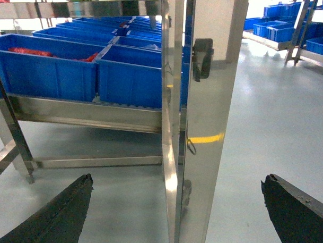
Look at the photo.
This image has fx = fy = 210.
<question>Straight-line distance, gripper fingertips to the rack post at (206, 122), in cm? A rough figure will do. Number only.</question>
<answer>11</answer>
